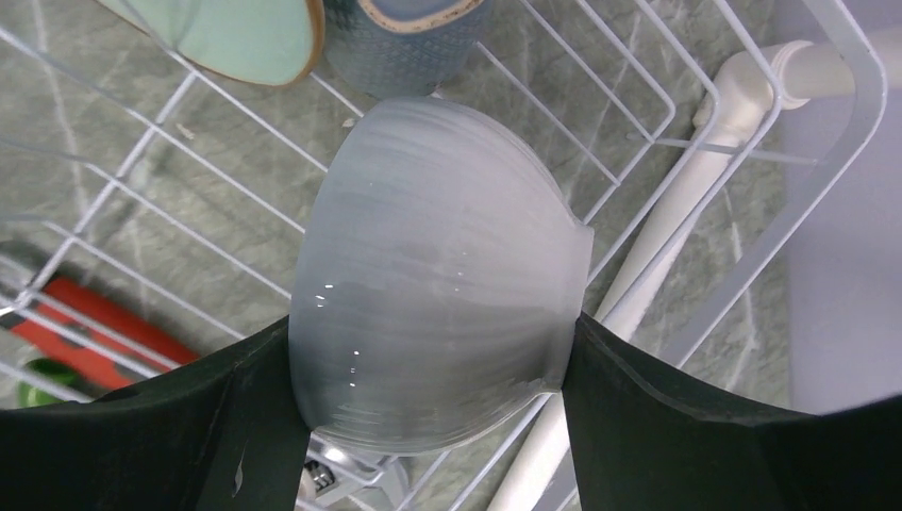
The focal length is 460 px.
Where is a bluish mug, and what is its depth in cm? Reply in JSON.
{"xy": [399, 42], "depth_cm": 13.1}
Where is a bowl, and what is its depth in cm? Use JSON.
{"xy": [443, 260], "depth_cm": 10.5}
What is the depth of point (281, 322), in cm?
12.0
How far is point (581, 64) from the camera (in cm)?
25.5
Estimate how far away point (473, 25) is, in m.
0.14
